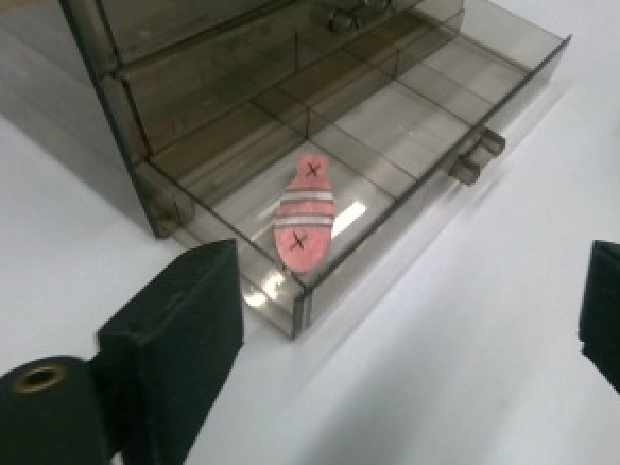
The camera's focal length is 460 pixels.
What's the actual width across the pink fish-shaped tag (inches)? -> 0.9
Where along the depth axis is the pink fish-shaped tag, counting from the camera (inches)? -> 7.3
